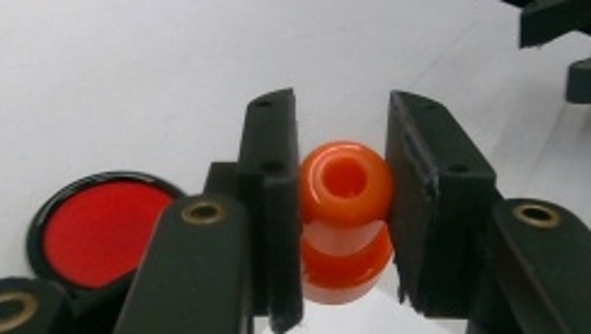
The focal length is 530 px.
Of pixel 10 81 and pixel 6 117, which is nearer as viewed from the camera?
pixel 6 117

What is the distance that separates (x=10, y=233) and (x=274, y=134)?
0.174 meters

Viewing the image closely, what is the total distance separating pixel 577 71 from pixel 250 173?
0.739 ft

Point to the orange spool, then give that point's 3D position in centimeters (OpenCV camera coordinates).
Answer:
[345, 216], at (0.9, 0.9, 9.8)

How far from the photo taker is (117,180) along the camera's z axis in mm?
232

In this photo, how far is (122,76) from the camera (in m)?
0.308

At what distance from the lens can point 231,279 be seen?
6.2 cm

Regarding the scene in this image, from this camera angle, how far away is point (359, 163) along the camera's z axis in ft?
0.334

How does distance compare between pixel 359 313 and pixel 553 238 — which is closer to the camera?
pixel 553 238

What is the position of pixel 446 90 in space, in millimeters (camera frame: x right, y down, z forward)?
(102, -51, 353)

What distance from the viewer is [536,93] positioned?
0.370 meters

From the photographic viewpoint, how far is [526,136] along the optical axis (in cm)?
32.9

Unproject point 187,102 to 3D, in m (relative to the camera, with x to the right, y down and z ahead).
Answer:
(-0.061, -0.036, 0.299)

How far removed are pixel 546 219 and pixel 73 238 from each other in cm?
18.2

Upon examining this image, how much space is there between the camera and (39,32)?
32.6 cm

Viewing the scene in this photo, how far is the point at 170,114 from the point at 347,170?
0.672ft

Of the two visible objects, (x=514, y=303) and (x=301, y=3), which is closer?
(x=514, y=303)

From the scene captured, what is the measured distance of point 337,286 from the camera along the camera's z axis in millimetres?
107
